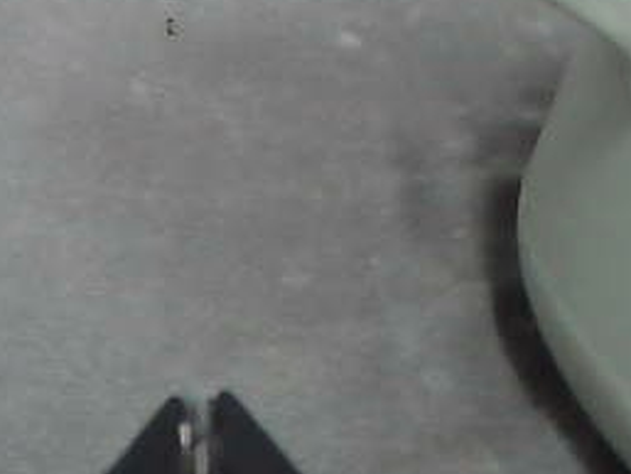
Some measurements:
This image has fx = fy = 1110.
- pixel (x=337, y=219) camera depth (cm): 37.4
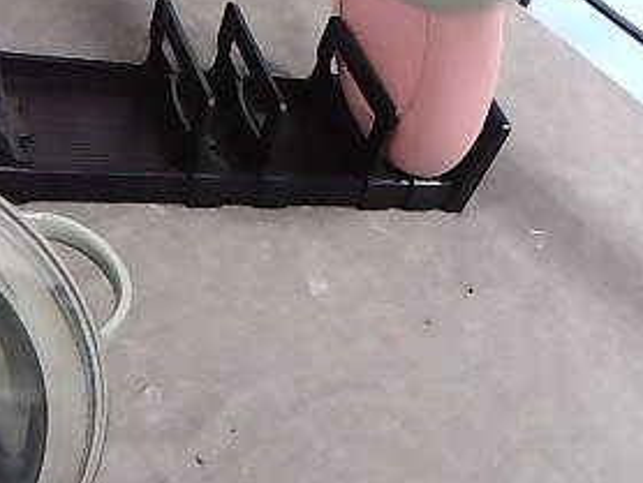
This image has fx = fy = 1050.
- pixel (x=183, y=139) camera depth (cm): 68.6
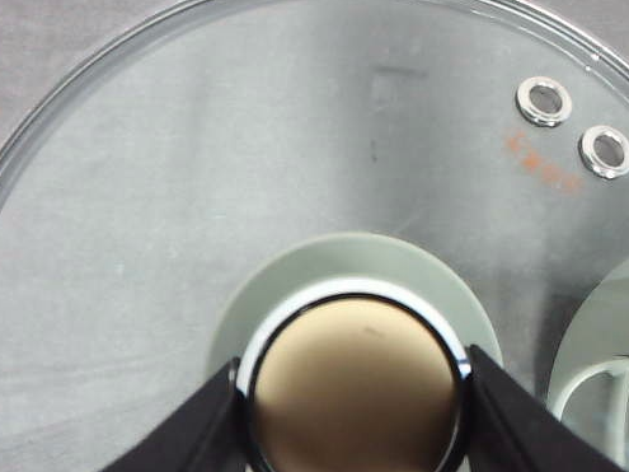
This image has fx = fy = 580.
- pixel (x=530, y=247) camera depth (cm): 40.4
